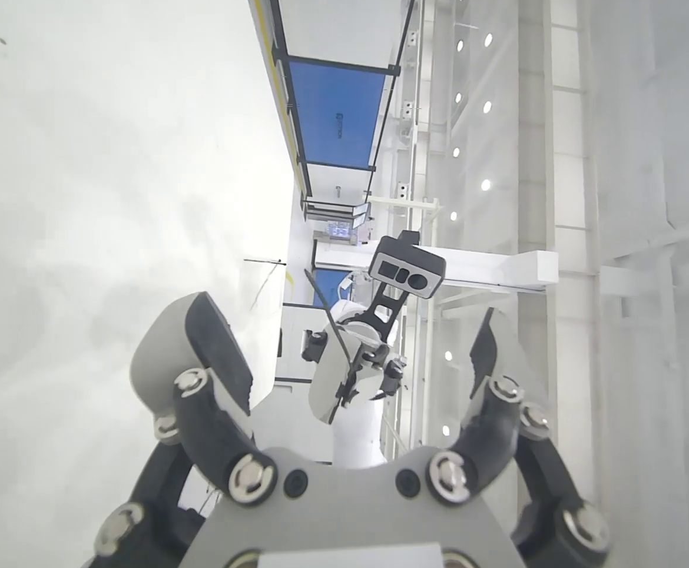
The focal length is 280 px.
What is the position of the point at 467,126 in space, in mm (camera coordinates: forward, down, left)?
(6161, -3649, -2879)

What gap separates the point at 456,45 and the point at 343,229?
585.9 cm

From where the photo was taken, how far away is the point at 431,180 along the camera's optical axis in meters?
6.715

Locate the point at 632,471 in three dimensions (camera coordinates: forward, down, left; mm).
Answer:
(2944, 2329, -3590)

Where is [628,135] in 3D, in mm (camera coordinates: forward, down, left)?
(3972, -2337, -4439)

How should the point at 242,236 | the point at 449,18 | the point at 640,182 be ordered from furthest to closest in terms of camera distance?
the point at 449,18 → the point at 640,182 → the point at 242,236

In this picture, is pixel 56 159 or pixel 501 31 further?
pixel 501 31

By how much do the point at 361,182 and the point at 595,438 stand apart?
16.583 feet

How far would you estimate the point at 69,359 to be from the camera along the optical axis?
15.8cm

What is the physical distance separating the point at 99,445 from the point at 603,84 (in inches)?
273.07

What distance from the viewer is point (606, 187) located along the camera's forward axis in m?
4.376

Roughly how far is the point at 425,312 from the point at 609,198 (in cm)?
381.3

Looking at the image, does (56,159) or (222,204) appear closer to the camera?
(56,159)

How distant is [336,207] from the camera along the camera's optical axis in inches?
163.57

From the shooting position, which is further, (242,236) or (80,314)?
(242,236)

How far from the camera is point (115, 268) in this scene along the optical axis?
0.189 meters

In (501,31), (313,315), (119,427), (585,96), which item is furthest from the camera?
(501,31)

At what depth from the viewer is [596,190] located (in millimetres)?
4620

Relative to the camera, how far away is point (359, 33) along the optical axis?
2001mm

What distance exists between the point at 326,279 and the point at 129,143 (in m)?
4.932

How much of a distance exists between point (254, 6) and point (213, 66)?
232.9 centimetres

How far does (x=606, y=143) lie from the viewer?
4346 millimetres

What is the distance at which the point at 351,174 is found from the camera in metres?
3.411
